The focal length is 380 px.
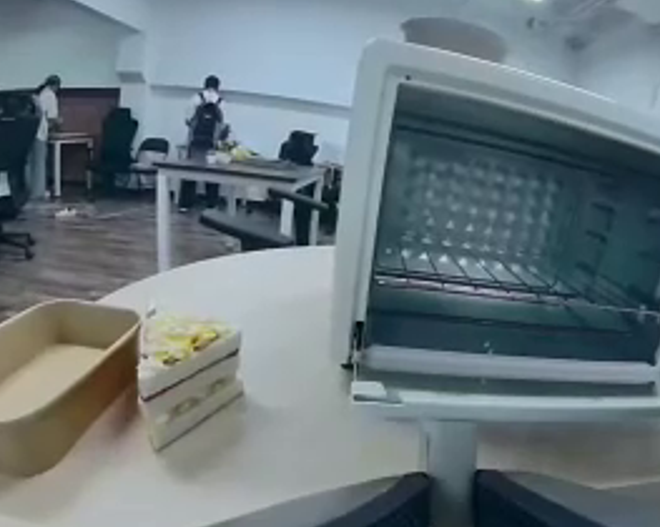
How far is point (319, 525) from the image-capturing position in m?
0.073

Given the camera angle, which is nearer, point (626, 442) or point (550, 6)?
point (626, 442)

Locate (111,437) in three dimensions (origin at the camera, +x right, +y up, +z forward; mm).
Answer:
(-154, -113, 240)

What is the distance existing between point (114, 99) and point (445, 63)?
18.495ft

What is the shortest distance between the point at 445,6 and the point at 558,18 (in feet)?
4.614

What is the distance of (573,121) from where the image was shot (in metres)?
0.237

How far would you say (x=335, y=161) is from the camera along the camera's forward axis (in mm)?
4638

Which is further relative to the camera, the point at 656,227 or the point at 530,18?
the point at 530,18

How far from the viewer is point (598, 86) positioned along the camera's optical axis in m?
3.640

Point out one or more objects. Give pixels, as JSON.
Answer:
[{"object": "bar", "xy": [638, 405]}]

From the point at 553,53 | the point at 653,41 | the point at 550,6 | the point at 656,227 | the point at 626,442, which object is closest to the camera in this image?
the point at 626,442

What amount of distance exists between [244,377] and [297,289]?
22.0 cm

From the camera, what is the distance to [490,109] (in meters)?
0.255

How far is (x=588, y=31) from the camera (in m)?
3.689

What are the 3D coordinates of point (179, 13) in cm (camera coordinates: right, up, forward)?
(-200.9, 306.0, 437.4)

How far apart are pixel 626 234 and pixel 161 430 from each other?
504 mm

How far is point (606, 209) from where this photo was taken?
0.409 m

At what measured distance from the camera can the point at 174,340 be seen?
0.244 m
